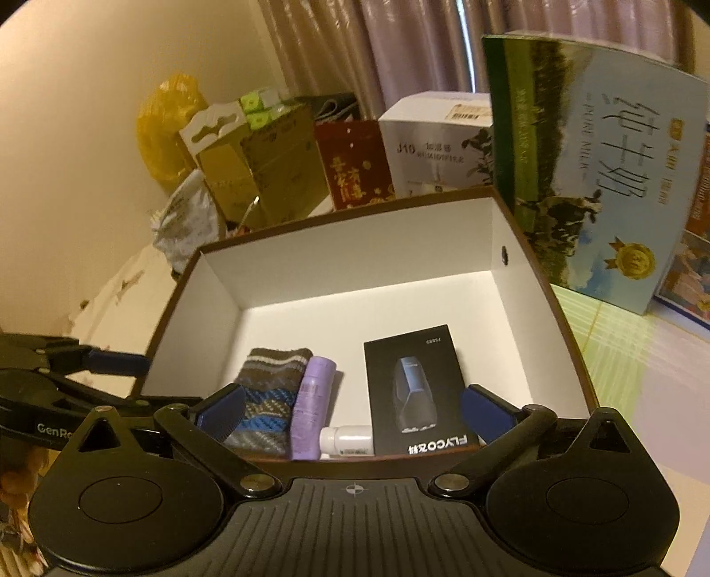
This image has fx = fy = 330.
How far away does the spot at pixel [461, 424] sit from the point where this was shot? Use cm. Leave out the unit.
23
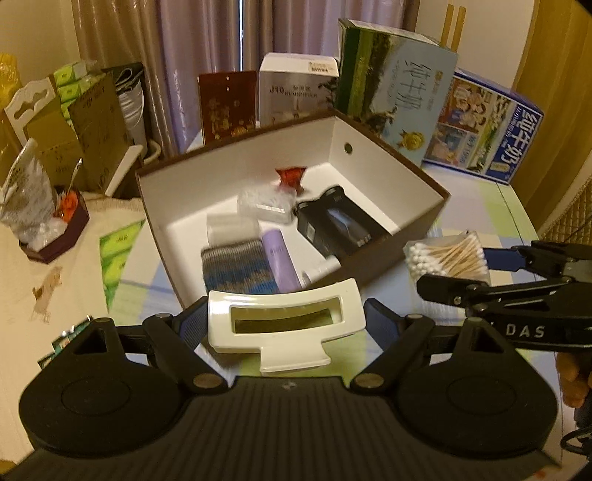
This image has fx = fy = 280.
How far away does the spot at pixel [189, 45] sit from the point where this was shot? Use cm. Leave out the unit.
110
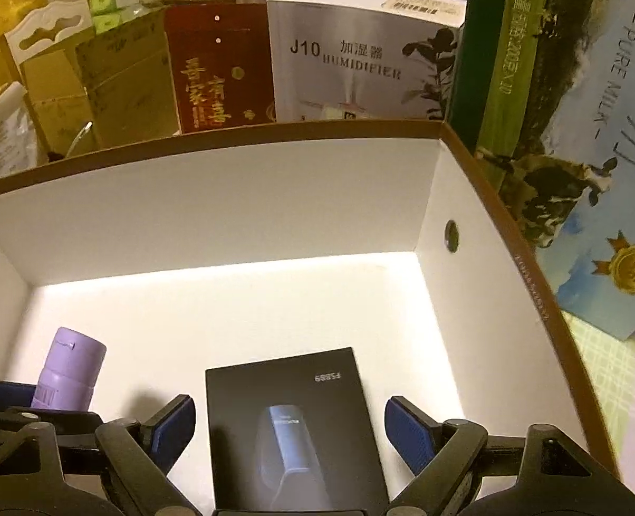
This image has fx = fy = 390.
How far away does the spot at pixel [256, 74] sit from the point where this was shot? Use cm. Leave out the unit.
30
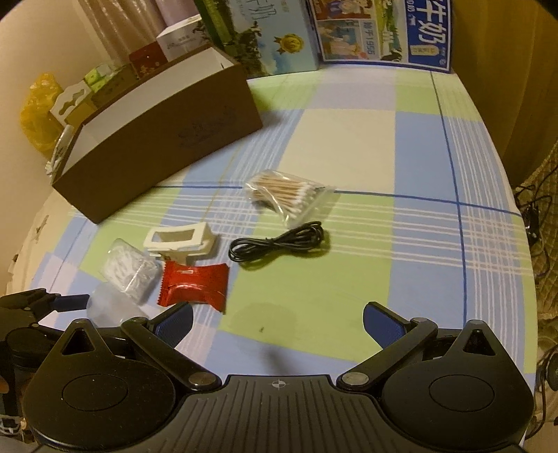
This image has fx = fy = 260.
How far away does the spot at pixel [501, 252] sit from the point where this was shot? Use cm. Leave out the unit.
19
